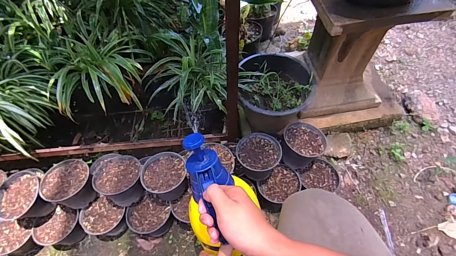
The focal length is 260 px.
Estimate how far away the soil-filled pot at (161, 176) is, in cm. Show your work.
Endpoints: (168, 151), (168, 201)
Real size ~ 14.2 cm
Apparent size = 201 - 151 = 50 px
Distance from the camera = focal length * real size / apparent size = 260 * 14.2 / 50 = 73.8 cm
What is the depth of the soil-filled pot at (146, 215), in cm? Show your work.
Endpoints: (125, 215), (172, 215)
Real size ~ 13.8 cm
Apparent size = 172 - 125 = 47 px
Distance from the camera = focal length * real size / apparent size = 260 * 13.8 / 47 = 76.3 cm
